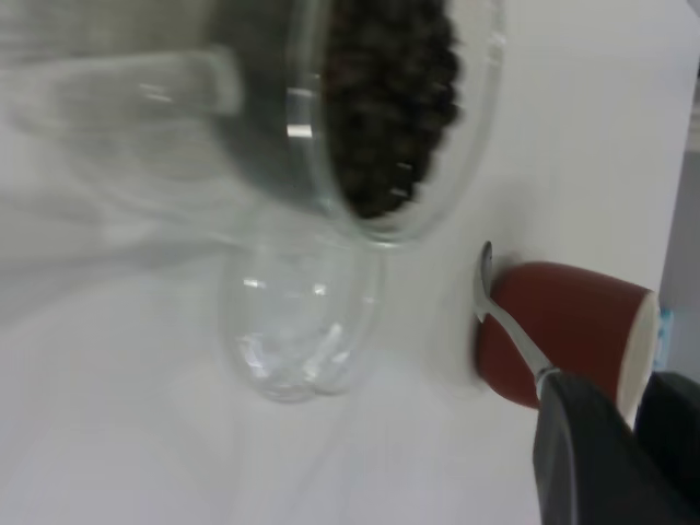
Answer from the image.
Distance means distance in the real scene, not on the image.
* **point-to-point distance the spot at pixel (652,172)–the spot at pixel (653,237):** 98 mm
* **point-to-point distance the spot at pixel (28,406)–the spot at pixel (79,191):** 60 mm
* **point-to-point distance the spot at pixel (568,104)–the spot at pixel (656,171):** 323 mm
* **distant one of the spot at pixel (656,171), the spot at pixel (28,406):** the spot at pixel (656,171)
* **sensor-to-spot at pixel (539,299) distance:** 388 mm
